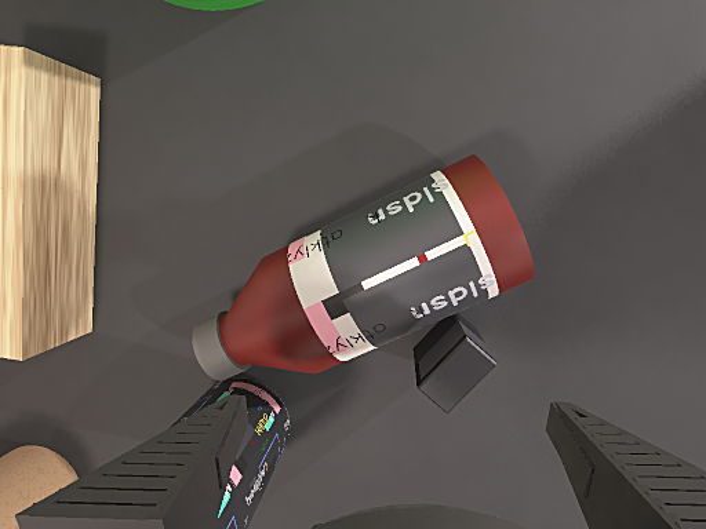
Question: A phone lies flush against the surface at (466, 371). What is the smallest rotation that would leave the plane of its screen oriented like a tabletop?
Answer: 0 deg

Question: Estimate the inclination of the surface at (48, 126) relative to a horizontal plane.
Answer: 90 deg

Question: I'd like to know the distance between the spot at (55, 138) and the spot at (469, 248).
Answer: 192 millimetres

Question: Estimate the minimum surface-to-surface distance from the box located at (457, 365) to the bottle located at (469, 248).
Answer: 6 millimetres

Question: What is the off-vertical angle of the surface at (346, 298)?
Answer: 89 deg

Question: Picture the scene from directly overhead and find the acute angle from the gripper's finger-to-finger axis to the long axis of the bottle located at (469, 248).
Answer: 27 deg

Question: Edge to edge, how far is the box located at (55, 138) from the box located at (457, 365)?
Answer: 178 millimetres

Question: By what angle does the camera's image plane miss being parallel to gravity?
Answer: 80 deg

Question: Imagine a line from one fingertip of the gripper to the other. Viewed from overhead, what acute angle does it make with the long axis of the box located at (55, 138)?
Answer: 83 deg

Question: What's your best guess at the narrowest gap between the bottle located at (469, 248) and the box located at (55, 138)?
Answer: 74 millimetres

